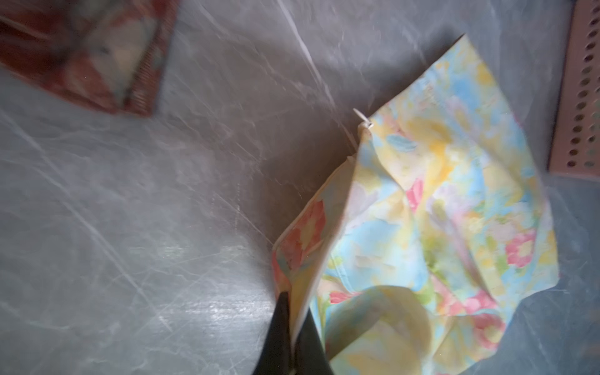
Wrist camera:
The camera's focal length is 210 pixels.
### So how far away from us is the spot at (394, 91) in this picture? Roughly is fine. Answer in a sentence.
The camera is 216 millimetres from the spot at (394, 91).

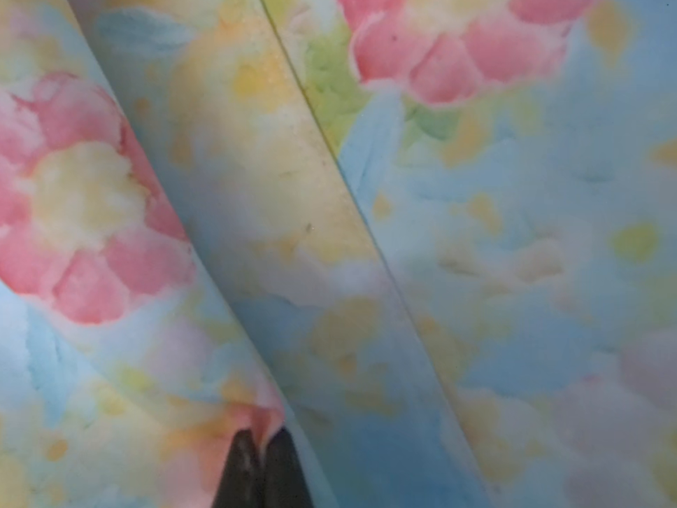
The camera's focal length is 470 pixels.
### So how far away from us is the spot at (552, 136) in this picture? Roughly is fine. Answer in a sentence.
The camera is 106 millimetres from the spot at (552, 136).

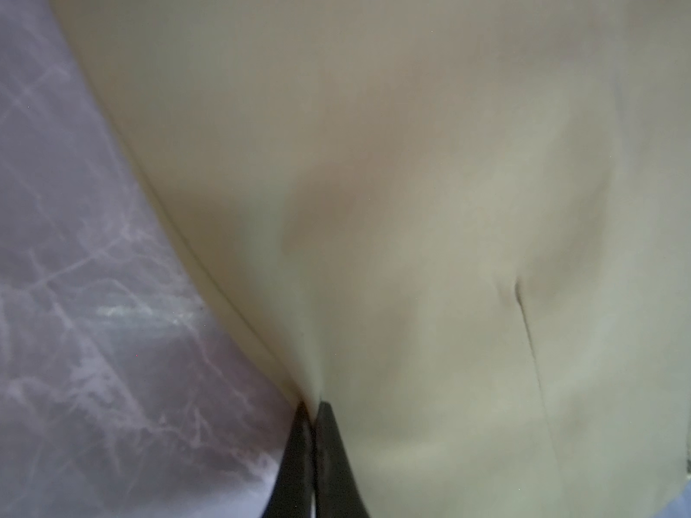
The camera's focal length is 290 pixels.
### So how far away from us is the spot at (470, 270) in this picture? Roughly is fine. Answer in a sentence.
The camera is 98 millimetres from the spot at (470, 270).

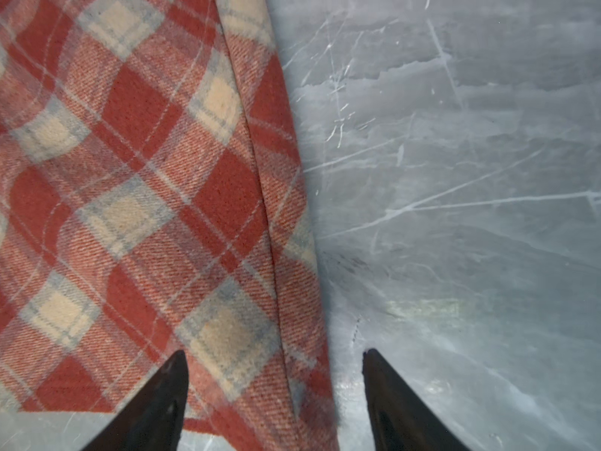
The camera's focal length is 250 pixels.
### So how far away from us is the spot at (15, 203) in this picture? Roughly is fine. Answer in a sentence.
The camera is 148 millimetres from the spot at (15, 203).

